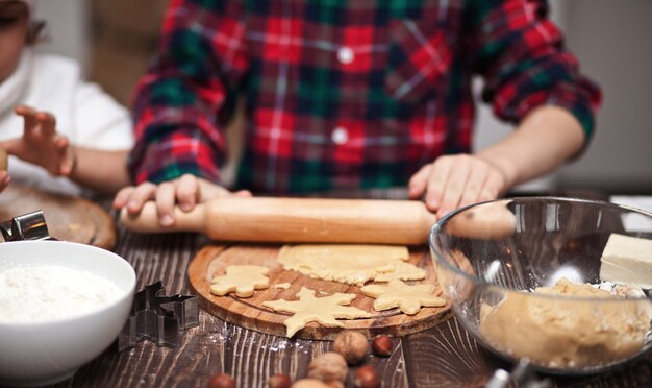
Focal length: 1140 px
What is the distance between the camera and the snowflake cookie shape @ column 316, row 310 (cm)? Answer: 101.8 cm.
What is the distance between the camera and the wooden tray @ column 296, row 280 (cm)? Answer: 109.4 cm.
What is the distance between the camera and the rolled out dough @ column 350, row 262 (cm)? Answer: 113.3 cm.
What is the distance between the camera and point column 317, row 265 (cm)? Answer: 112.0 cm.
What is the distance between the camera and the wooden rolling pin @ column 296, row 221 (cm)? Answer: 116.4 cm.
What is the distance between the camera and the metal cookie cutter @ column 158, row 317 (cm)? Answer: 98.3 cm.
